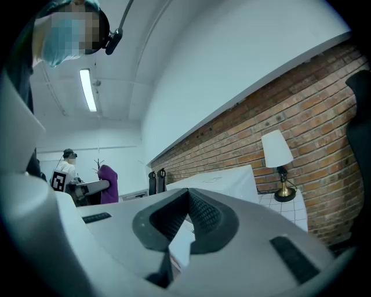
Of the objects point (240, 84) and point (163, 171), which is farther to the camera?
point (163, 171)

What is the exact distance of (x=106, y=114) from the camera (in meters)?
2.09

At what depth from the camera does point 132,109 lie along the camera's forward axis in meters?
2.27

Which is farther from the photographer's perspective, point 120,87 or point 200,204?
point 120,87

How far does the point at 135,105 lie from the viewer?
2.19m

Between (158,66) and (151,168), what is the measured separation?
2.77 metres

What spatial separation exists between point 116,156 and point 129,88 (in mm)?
1927

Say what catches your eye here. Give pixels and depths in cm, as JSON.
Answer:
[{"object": "cloth", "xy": [112, 193], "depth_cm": 20.5}, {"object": "microwave", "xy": [223, 181], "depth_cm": 28.7}]

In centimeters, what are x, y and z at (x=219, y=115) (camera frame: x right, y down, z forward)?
(29.6, -27.2, 74.0)

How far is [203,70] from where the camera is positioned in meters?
0.65

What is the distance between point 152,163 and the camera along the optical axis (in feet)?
8.34

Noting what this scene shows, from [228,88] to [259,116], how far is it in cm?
29.0

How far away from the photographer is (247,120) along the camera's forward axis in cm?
55.3

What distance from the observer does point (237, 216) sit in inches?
1.91

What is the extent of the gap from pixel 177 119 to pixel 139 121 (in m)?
2.56

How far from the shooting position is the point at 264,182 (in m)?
0.47

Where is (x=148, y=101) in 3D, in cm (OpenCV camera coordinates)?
(-98.0, -115.6, 202.1)

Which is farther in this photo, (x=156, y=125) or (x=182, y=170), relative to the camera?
(x=156, y=125)
